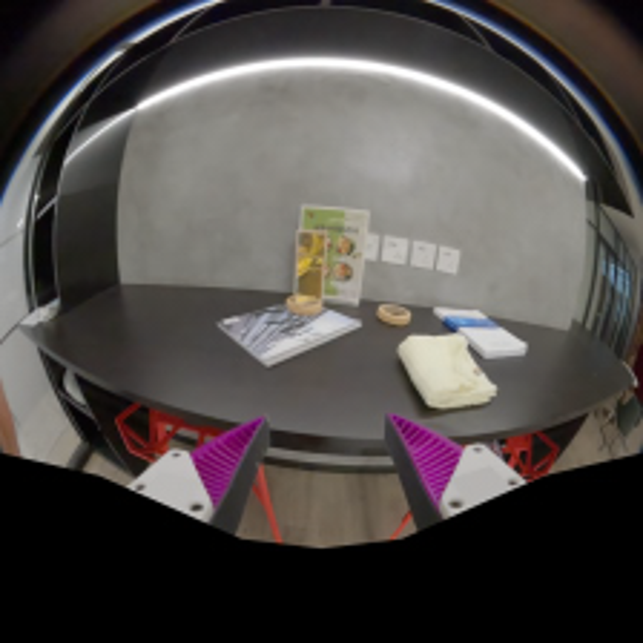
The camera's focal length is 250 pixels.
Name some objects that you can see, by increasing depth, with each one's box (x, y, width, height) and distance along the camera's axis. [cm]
1. cream folded towel: [399, 333, 98, 75], 43.2 cm
2. magazine: [218, 304, 144, 63], 57.6 cm
3. red metal chair: [115, 405, 169, 138], 69.0 cm
4. magazine: [301, 207, 69, 97], 73.8 cm
5. round wooden bowl: [376, 304, 34, 23], 75.2 cm
6. white wall socket: [436, 247, 23, 29], 79.5 cm
7. white wall socket: [410, 241, 26, 29], 79.7 cm
8. white wall socket: [382, 235, 28, 29], 79.9 cm
9. white wall socket: [365, 233, 14, 28], 80.9 cm

